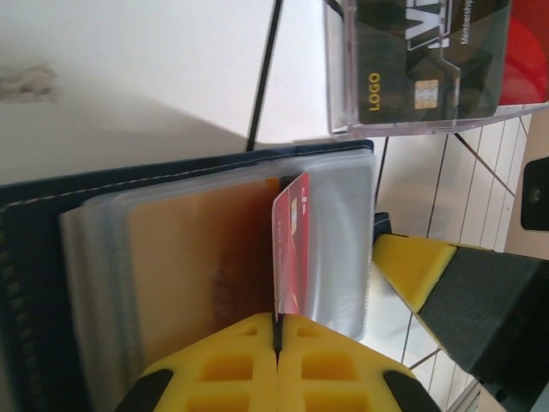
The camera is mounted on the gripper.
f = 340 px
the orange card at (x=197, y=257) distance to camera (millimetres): 99
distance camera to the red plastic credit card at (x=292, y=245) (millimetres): 107
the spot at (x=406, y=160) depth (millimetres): 213
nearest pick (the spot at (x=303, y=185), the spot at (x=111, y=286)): spot at (x=111, y=286)
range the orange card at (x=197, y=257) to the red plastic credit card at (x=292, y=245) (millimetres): 29
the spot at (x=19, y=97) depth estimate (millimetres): 69
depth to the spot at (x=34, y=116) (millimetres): 71
